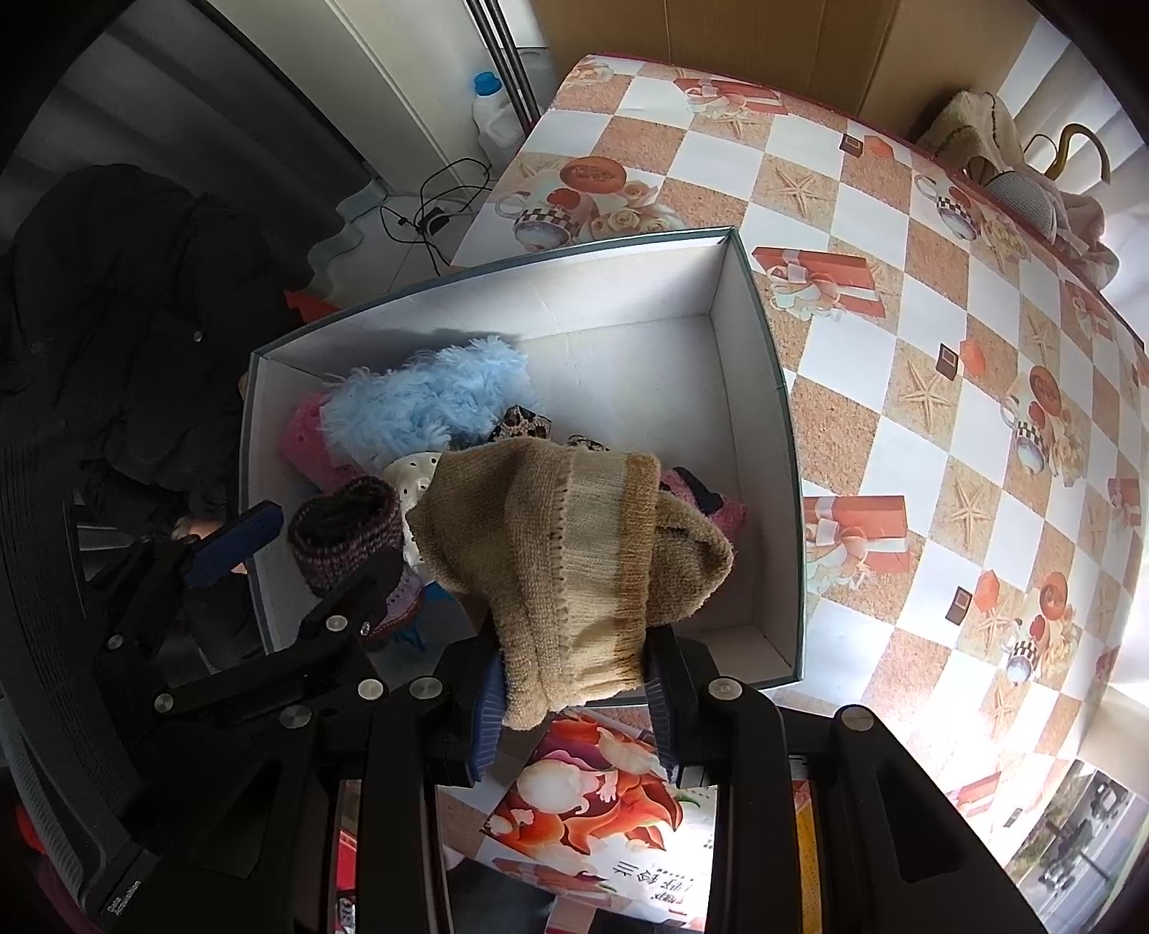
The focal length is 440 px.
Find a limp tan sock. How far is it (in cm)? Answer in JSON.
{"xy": [575, 547], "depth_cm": 8.8}
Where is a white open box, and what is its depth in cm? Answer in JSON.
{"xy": [780, 460], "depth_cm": 17.2}
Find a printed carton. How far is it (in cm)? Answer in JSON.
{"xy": [597, 812], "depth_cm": 19.6}
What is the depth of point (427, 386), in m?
0.222
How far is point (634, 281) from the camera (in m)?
0.215
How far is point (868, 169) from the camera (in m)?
0.234
